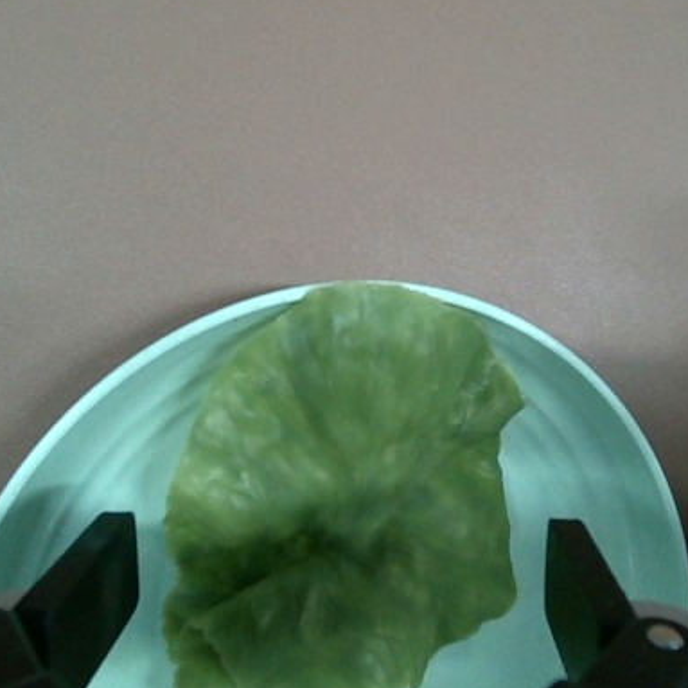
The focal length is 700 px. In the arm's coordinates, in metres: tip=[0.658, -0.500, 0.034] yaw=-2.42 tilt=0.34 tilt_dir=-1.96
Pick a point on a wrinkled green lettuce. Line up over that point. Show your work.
Wrinkled green lettuce: at (338, 518)
Spot straight below the gripper: (327, 532)
Error right in the image ~ 0.003 m
Error up in the image ~ 0.003 m
Image right, in the arm's axes = (cos(yaw), sin(yaw)) = (cos(-2.42), sin(-2.42)) = (-0.751, -0.661)
Image up, in the arm's axes = (-sin(yaw), cos(yaw)) = (0.661, -0.751)
Move = error right * image right + error up * image up = 0.003 * (-0.751, -0.661) + 0.003 * (0.661, -0.751) = (0.000, -0.004) m
Target = tip + move = (0.658, -0.500) + (0.000, -0.004) = (0.658, -0.504) m
Length of the move = sqrt(0.000**2 + (-0.004)**2) = 0.004 m
Lined up to begin with (within 0.02 m)? 0.004 < 0.02, so yes
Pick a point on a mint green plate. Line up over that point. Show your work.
Mint green plate: at (579, 458)
Spot straight below the gripper: (327, 532)
Error right in the image ~ 0.079 m
Error up in the image ~ 0.012 m
Image right, in the arm's axes = (cos(yaw), sin(yaw)) = (cos(-2.42), sin(-2.42)) = (-0.751, -0.661)
Image up, in the arm's axes = (-sin(yaw), cos(yaw)) = (0.661, -0.751)
Move = error right * image right + error up * image up = 0.079 * (-0.751, -0.661) + 0.012 * (0.661, -0.751) = (-0.051, -0.061) m
Target = tip + move = (0.658, -0.500) + (-0.051, -0.061) = (0.607, -0.561) m
Length of the move = sqrt((-0.051)**2 + (-0.061)**2) = 0.080 m
Lined up to begin with (within 0.02 m)? 0.080 >= 0.02, so no
